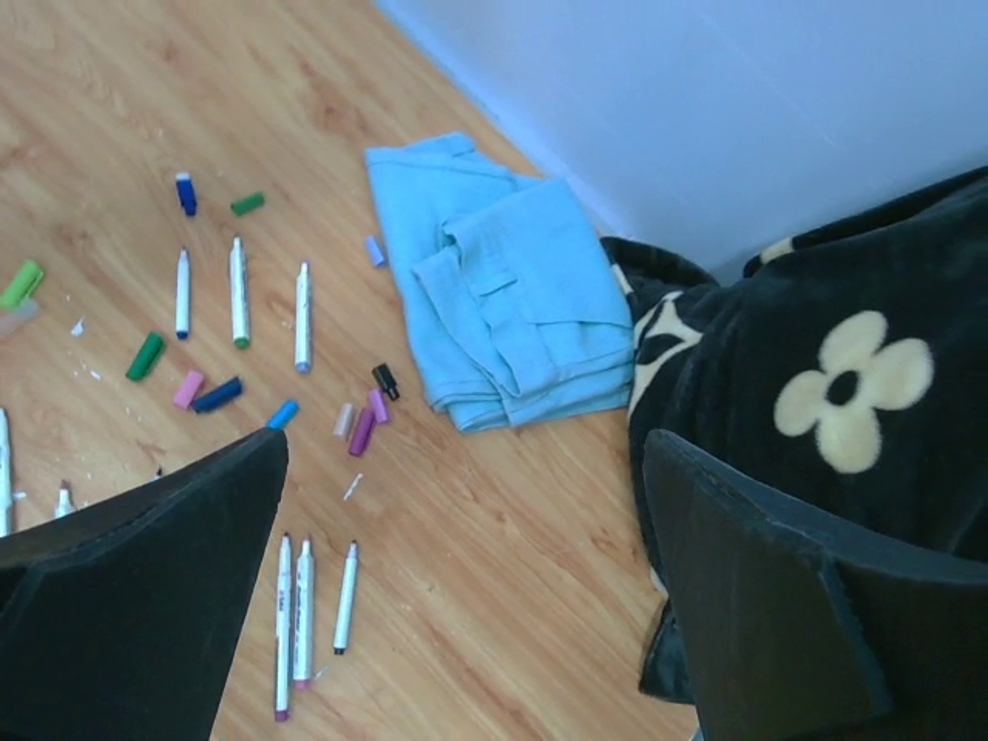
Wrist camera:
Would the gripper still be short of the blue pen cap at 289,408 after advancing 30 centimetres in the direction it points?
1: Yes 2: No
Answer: 2
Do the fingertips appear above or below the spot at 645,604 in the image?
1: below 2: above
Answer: 2
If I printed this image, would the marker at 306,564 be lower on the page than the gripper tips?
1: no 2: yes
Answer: 2
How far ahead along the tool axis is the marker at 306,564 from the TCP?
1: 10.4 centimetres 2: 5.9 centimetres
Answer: 1
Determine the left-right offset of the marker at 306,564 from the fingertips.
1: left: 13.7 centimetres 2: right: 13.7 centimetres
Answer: 1
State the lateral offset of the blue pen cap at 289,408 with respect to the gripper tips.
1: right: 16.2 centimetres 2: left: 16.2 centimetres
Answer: 2
